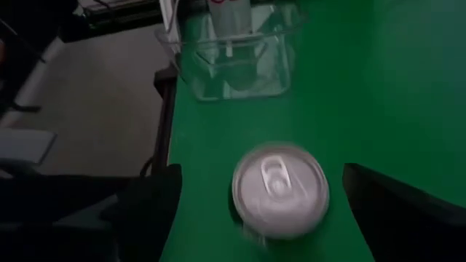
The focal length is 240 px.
In its own frame, the gripper should go toward the can at pixel (230, 11) by 1.9 centimeters left and 10.3 centimeters up.
In the pointing direction, the distance still to close between the jaws and the can at pixel (230, 11) is 31.3 centimeters.
